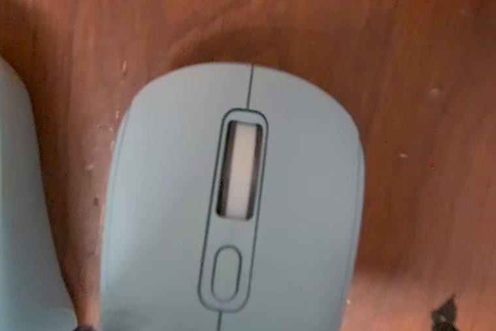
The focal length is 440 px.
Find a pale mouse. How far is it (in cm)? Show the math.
Location: (237, 177)
Opposite edges: (101, 268), (346, 293)
Span in pixels = √((346 - 101)² + (293 - 268)²) = 246 px
True span ≈ 5.4 cm
Distance from the camera = focal length · true span / span in pixels = 440 · 5.4 / 246 = 9.7 cm
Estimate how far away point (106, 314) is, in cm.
9.3
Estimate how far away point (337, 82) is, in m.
0.117
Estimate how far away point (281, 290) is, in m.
0.093
